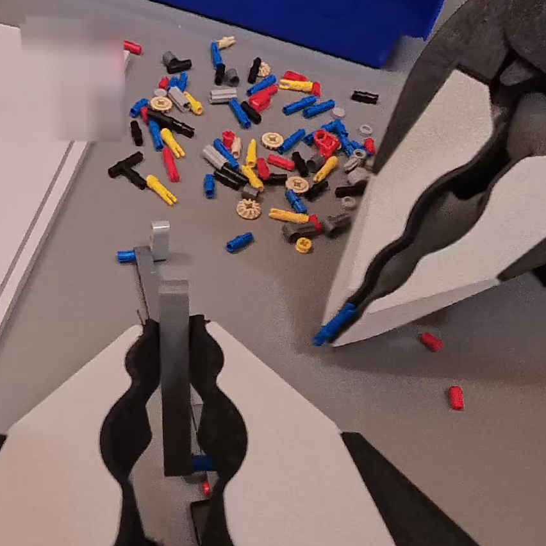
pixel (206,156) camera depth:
0.308m
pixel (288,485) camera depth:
0.081m
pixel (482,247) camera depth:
0.202m
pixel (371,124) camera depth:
0.369m
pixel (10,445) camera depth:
0.081m
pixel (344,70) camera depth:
0.403m
